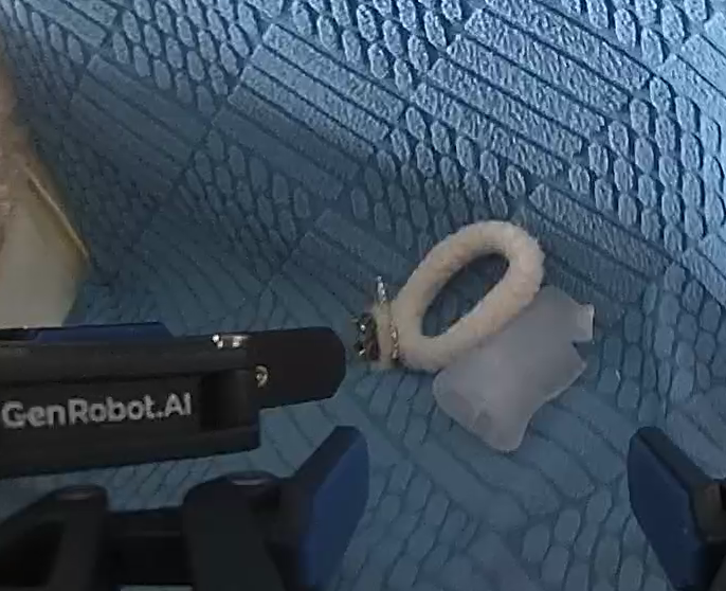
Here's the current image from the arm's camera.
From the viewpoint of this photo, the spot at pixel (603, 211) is 281 millimeters away.
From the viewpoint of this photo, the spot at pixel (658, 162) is 259 millimeters away.
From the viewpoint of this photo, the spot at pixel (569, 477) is 251 millimeters away.
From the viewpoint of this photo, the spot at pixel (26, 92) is 351 millimeters away.
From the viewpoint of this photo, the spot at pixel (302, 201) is 327 millimeters away.
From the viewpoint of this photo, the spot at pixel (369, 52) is 276 millimeters away.
